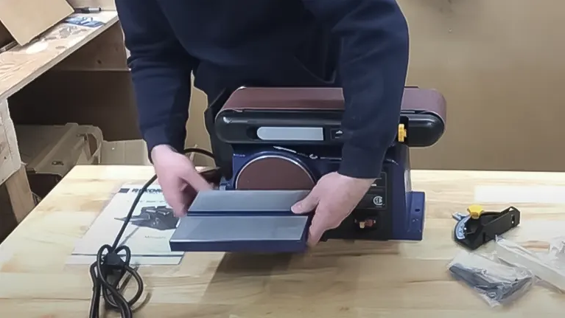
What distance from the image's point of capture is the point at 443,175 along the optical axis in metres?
0.98

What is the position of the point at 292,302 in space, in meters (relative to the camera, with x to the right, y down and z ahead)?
(0.01, 0.15, 0.74)

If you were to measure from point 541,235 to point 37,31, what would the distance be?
4.09ft

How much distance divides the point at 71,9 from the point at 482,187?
49.8 inches

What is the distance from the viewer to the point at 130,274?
0.80 metres

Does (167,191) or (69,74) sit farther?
(69,74)

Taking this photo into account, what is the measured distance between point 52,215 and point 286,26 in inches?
15.5

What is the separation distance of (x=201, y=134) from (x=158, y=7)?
1137 millimetres

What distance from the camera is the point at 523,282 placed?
2.43 ft

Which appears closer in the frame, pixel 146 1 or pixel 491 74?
pixel 146 1

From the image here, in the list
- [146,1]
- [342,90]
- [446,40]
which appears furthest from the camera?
[446,40]

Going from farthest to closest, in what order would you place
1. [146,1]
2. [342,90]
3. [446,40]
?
[446,40]
[146,1]
[342,90]

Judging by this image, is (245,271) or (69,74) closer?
(245,271)

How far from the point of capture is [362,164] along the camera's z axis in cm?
71

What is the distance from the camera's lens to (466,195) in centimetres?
92

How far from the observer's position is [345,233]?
845 millimetres

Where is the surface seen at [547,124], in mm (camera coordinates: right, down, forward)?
(705, -92, 1894)

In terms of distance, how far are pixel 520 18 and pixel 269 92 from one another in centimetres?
117

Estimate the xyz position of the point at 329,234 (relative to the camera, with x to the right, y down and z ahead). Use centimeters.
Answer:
(6, 9, 85)

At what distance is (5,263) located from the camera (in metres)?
0.84

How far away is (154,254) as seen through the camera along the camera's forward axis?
2.75 ft

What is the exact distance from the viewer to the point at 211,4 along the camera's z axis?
0.86 meters

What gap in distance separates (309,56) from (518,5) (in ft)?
3.37
